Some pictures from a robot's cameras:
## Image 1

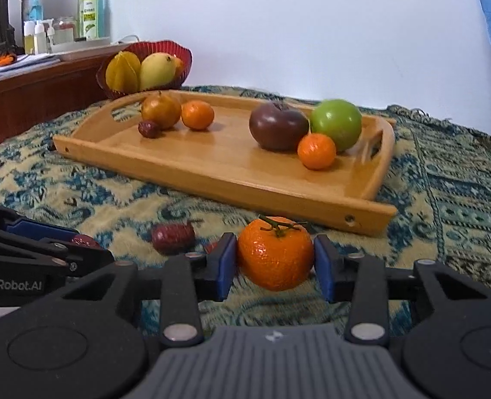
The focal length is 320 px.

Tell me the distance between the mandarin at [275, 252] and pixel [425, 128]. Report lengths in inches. 19.1
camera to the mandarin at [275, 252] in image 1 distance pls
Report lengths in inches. 5.2
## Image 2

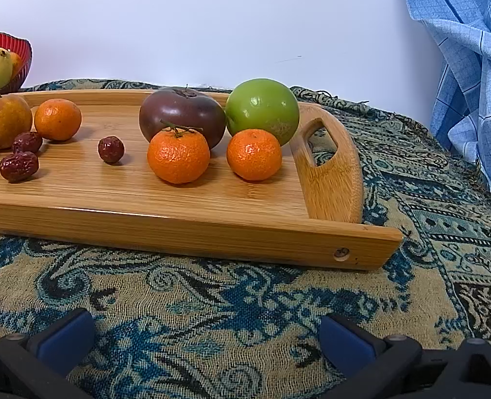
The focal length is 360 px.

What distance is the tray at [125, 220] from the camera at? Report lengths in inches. 6.6
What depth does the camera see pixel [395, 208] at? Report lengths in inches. 10.0
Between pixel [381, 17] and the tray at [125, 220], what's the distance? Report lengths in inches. 25.8
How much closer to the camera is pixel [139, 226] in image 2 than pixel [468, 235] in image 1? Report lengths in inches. 2.0
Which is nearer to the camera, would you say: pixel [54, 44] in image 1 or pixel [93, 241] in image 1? pixel [93, 241] in image 1
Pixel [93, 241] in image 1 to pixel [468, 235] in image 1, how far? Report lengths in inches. 11.2
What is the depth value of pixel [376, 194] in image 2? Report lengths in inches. 10.6
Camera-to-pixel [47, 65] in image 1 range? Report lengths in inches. 21.9
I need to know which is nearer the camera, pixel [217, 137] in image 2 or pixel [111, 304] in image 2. pixel [111, 304] in image 2
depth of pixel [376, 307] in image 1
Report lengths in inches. 2.7
